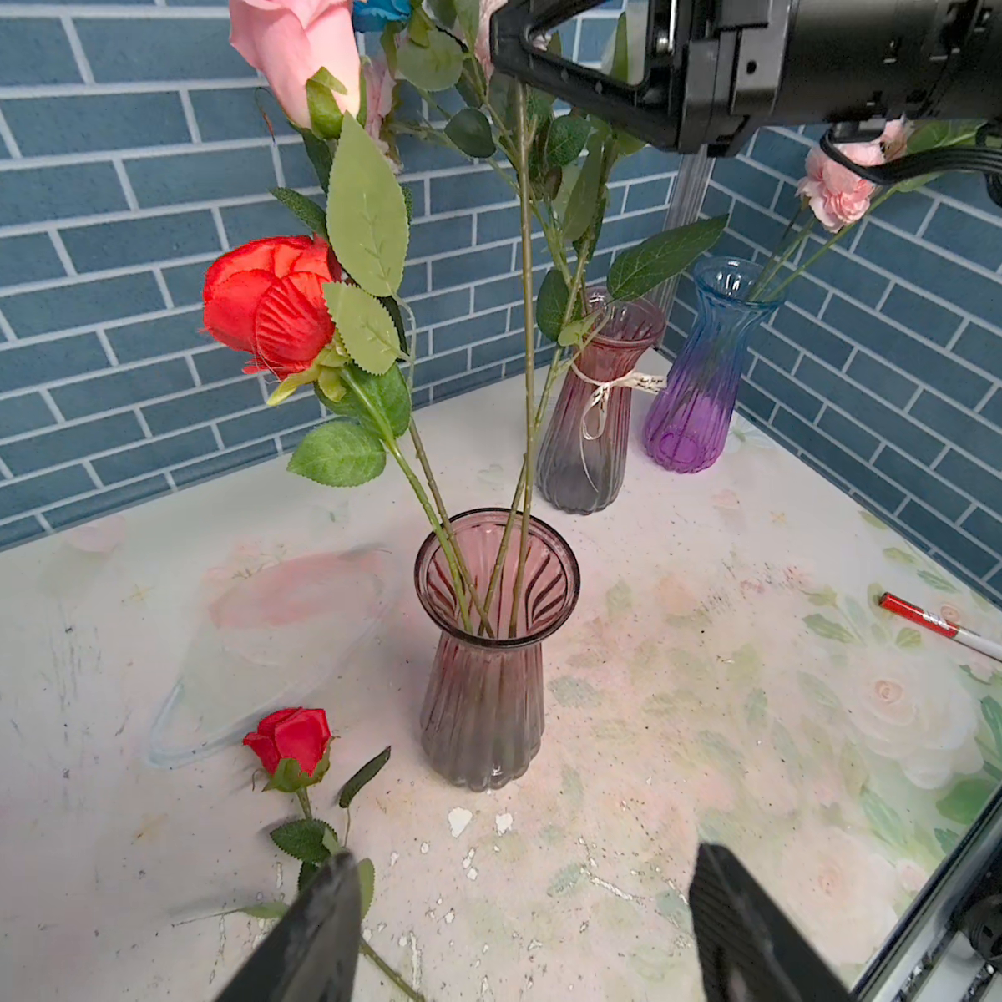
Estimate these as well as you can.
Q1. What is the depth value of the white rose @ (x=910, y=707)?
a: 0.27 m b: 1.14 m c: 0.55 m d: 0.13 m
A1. c

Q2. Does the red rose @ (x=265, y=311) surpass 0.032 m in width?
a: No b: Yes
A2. b

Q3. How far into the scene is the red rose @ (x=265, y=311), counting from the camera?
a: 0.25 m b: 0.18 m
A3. a

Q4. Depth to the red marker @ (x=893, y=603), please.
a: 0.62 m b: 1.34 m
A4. a

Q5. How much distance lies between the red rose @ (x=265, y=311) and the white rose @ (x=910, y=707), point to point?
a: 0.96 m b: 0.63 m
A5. b

